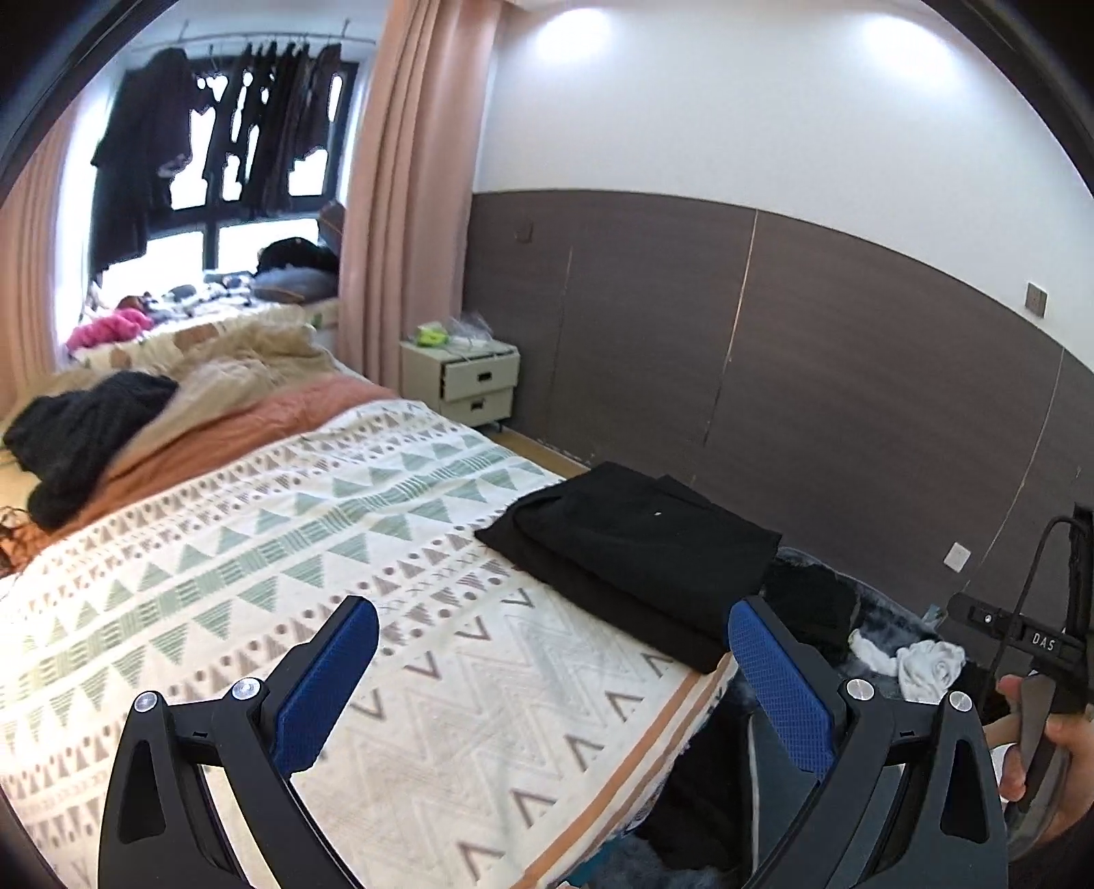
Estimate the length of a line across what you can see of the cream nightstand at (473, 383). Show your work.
True size ≈ 48.8 cm
Opposite edges: (401, 383), (515, 383)
Apparent size = 515 - 401 = 114 px
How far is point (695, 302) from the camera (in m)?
1.265
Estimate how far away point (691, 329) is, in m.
1.306
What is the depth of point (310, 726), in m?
0.071
